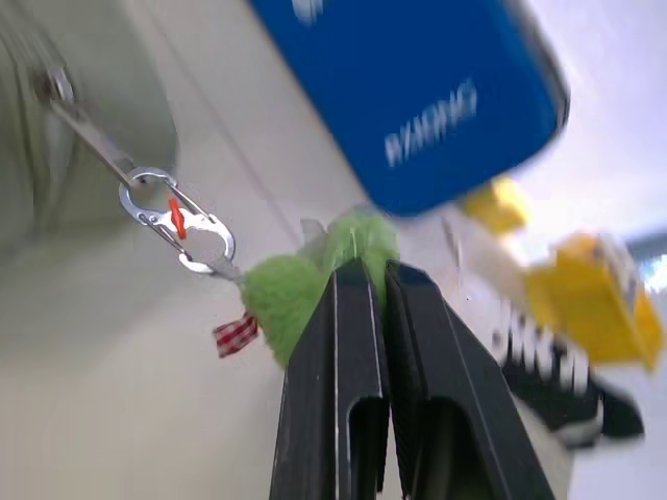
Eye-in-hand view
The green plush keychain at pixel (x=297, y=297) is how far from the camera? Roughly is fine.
104 mm.
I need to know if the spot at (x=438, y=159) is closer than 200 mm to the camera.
No.
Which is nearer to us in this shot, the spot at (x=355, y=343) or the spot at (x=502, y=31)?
The spot at (x=355, y=343).
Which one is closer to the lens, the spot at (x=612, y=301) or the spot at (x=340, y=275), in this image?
The spot at (x=340, y=275).
